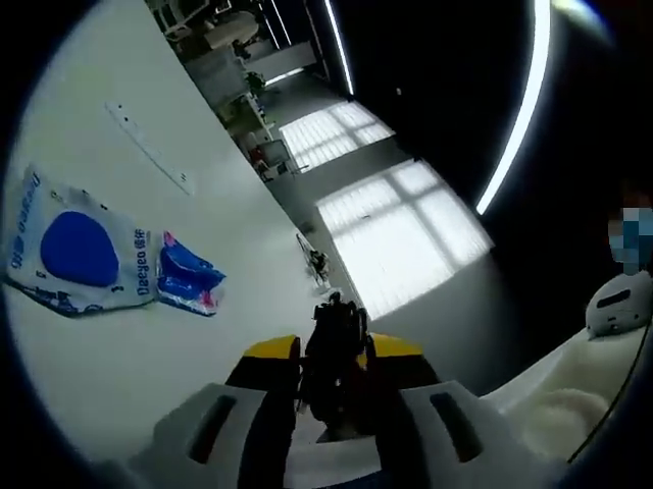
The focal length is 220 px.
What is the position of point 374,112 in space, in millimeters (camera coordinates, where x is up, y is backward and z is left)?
(2562, -3661, -815)

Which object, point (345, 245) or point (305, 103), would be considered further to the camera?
point (305, 103)

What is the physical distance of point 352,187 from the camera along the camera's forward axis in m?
2.949

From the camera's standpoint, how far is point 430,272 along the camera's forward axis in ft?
7.365

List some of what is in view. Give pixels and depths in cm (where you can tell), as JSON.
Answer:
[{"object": "blue tissue pack", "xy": [187, 280], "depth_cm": 26.5}, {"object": "white table", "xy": [123, 335]}, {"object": "thin power strip", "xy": [148, 153]}, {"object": "coiled black cable", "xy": [333, 351]}]

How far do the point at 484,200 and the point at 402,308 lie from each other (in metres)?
1.490

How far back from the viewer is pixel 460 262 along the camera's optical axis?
2.204 metres

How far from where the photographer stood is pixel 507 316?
5.832ft

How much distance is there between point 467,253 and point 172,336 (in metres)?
2.722

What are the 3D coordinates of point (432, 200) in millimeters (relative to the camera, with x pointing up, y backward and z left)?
(556, -2633, -1315)

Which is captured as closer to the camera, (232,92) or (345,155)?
(232,92)

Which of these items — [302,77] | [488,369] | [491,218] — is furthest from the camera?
[302,77]

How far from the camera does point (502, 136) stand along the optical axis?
148.9cm

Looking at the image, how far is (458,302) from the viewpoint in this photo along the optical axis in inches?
79.48

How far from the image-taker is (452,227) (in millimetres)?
2408

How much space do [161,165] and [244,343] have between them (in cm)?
38.0

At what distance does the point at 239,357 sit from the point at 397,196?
278.6cm

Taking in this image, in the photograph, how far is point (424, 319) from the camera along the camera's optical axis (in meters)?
2.030
